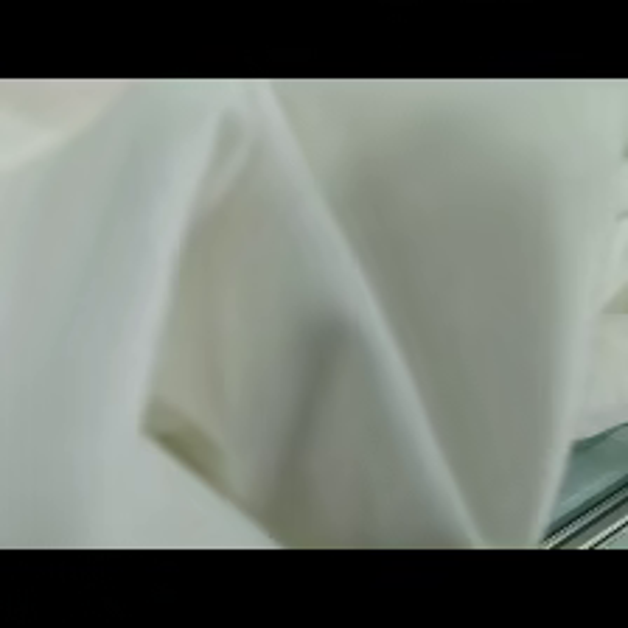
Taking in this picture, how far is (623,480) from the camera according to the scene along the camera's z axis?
40.6 cm

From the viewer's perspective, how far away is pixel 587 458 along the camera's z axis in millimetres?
374

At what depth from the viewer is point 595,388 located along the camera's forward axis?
0.34 metres

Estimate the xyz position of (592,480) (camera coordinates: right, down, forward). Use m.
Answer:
(0.174, 0.090, 0.389)

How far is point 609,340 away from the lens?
328 mm

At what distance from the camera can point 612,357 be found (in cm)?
33.7

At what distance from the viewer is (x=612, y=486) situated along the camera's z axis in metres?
0.40

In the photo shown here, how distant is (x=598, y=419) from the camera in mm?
358

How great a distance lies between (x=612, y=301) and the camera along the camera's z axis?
31.4 cm

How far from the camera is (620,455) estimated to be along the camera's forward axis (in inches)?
15.53
